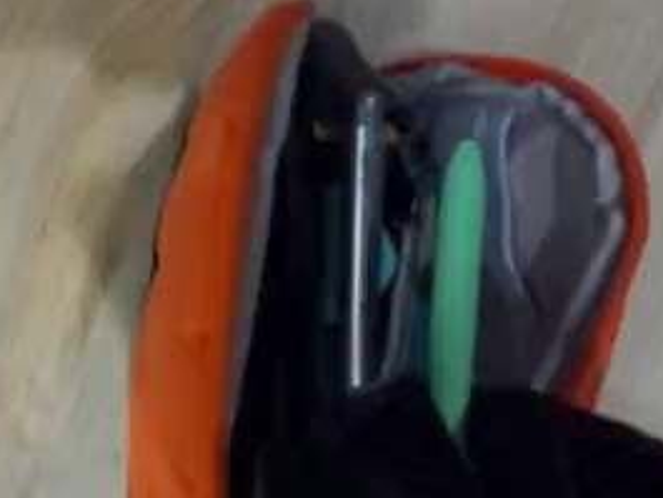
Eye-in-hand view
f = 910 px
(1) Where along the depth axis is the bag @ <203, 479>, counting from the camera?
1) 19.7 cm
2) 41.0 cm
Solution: 1
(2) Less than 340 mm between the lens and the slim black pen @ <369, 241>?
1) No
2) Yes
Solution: 2
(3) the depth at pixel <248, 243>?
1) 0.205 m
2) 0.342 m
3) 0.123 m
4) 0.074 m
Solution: 1
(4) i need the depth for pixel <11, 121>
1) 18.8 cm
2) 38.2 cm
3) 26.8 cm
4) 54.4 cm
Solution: 3
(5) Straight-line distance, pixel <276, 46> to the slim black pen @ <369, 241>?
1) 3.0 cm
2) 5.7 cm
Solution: 2
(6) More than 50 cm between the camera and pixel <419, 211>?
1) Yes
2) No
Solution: 2
